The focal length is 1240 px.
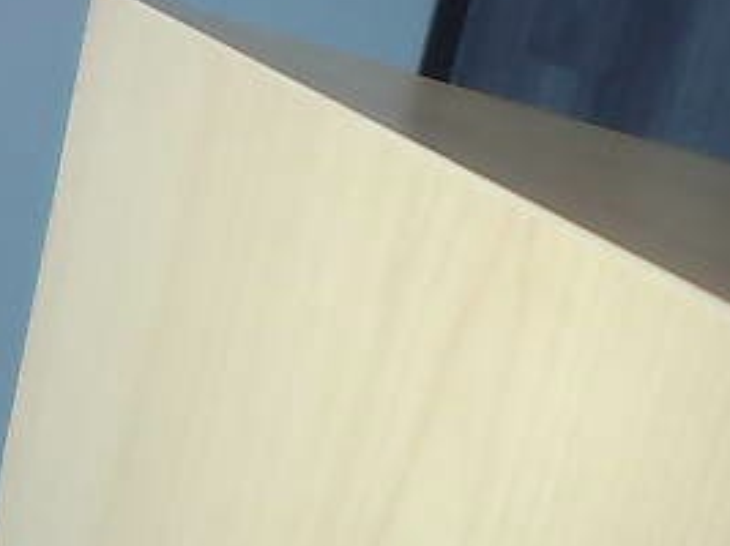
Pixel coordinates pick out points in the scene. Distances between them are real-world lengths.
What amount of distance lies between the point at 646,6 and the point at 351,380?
1.38 m

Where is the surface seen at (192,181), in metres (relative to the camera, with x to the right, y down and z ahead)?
(-0.057, -0.030, 0.440)

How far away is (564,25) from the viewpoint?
1739 mm

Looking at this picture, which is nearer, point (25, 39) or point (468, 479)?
point (468, 479)

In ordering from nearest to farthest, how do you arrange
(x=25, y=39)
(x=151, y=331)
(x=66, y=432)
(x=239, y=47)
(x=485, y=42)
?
1. (x=239, y=47)
2. (x=151, y=331)
3. (x=66, y=432)
4. (x=25, y=39)
5. (x=485, y=42)

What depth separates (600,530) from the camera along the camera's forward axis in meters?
0.21

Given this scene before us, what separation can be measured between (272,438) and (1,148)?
140.2cm

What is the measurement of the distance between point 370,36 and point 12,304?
61.1 cm

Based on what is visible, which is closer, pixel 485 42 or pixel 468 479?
pixel 468 479

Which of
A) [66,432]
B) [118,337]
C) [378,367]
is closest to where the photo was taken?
[378,367]

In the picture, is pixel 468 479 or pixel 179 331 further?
pixel 179 331

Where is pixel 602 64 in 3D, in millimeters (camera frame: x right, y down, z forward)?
(313, -277, 1646)

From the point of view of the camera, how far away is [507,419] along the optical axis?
0.794ft

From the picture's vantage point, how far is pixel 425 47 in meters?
1.89

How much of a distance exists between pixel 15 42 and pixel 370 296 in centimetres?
143.4

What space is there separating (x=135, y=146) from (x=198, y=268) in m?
0.10

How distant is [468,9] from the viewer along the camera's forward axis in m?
1.93

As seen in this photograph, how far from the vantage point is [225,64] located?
42.5 centimetres

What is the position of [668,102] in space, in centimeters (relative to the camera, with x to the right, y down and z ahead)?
(37.1, -21.2, 151.8)

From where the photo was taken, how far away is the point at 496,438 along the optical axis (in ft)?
0.80

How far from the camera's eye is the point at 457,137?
1.101ft

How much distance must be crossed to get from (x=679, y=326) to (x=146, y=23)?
1.180ft

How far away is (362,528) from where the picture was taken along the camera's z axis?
0.29 metres
